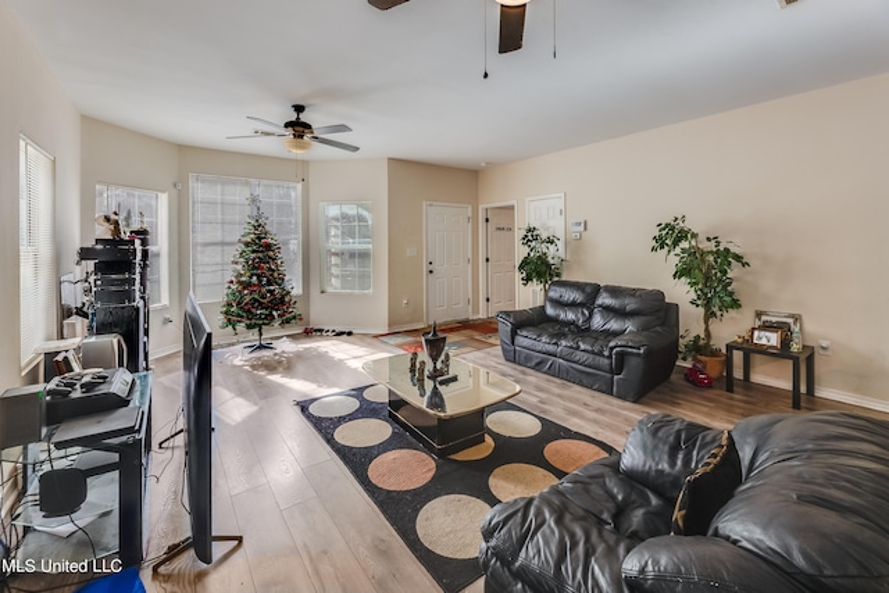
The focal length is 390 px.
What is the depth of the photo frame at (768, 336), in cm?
352.5
